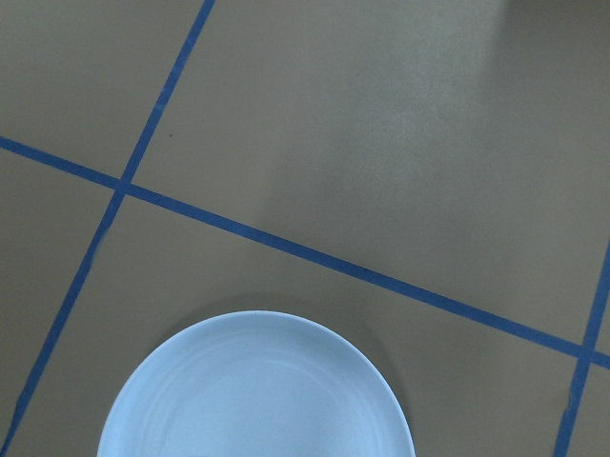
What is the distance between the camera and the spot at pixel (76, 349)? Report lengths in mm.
357mm

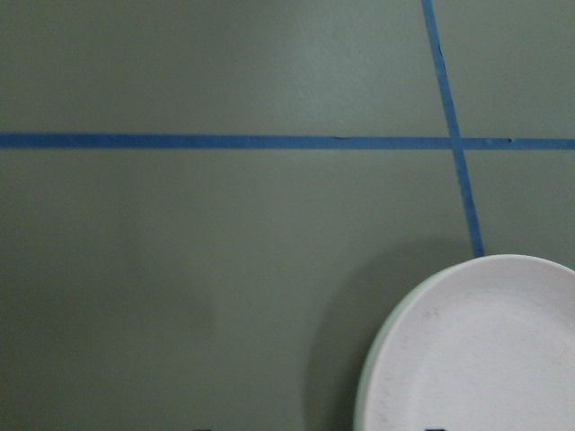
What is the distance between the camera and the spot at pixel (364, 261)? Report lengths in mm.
293mm

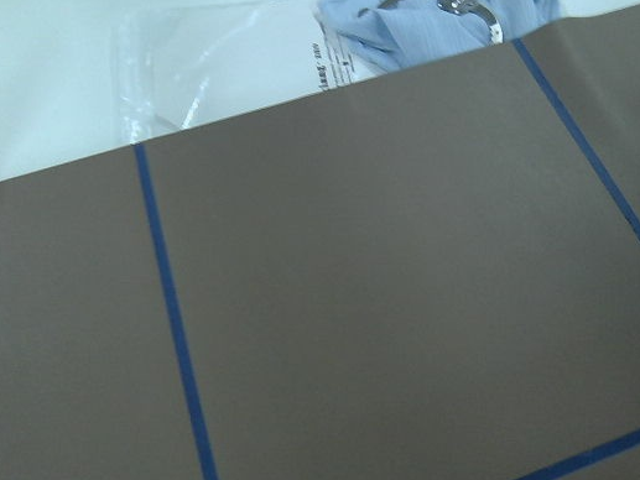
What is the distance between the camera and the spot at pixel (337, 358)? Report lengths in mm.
449mm

